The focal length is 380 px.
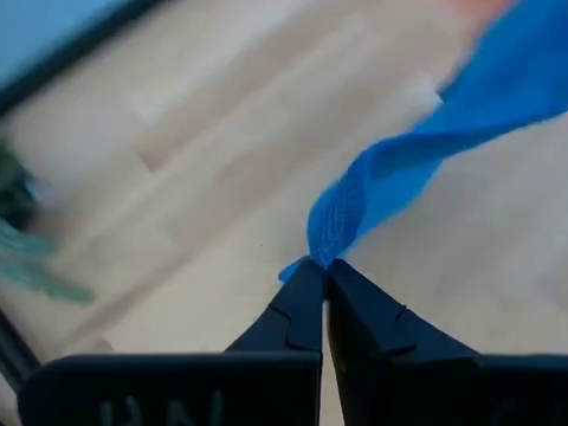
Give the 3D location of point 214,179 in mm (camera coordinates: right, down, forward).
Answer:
(-69, -33, 382)

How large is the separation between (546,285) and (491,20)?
0.968ft

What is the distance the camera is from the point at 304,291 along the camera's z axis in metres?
0.083

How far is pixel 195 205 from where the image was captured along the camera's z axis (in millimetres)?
376

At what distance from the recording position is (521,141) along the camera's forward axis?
0.400 m

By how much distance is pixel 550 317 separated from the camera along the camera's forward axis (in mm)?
364

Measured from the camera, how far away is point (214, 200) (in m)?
0.377

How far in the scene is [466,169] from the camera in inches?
15.40

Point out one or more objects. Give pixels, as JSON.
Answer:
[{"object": "blue towel", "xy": [326, 241]}]

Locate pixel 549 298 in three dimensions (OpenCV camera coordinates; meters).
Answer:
(0.258, 0.084, 0.368)

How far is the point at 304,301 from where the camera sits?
79 mm

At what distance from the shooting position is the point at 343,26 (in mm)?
422

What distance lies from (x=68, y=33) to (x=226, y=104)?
0.184 m

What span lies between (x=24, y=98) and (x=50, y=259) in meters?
0.171

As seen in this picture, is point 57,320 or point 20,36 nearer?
point 57,320

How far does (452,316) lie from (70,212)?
1.251 feet
